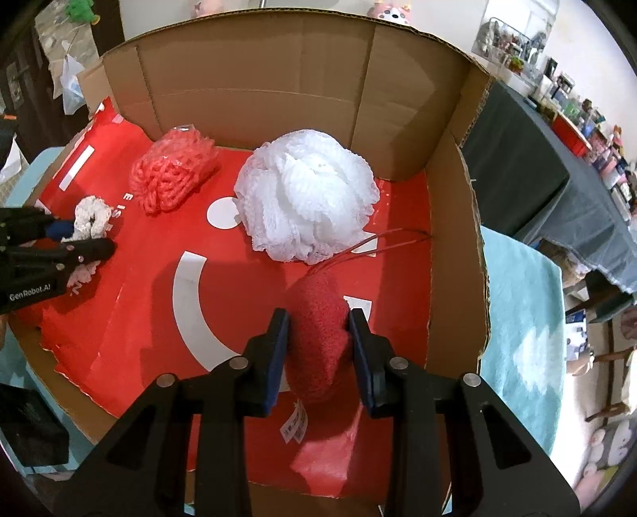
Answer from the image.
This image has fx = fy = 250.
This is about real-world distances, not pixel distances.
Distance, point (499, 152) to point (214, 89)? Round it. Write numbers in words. seventy-seven centimetres
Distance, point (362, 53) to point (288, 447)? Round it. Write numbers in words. twenty-five centimetres
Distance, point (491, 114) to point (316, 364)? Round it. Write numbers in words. ninety-four centimetres
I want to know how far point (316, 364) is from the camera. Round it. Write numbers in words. ten centimetres
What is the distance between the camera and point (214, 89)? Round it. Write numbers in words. sixteen centimetres
